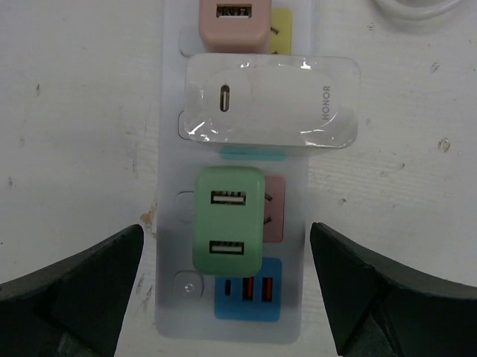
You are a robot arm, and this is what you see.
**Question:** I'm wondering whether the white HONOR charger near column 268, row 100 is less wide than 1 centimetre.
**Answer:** No.

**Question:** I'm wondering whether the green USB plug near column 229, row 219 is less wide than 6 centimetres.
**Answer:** Yes.

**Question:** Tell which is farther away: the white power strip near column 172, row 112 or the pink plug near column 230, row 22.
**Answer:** I think the white power strip.

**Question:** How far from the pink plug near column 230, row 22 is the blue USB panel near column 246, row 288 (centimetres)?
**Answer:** Close to 12.3 centimetres.

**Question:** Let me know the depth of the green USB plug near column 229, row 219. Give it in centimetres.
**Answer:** Maybe 10.6 centimetres.

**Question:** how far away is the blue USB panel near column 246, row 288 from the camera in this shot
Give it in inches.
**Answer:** The depth is 6.0 inches.

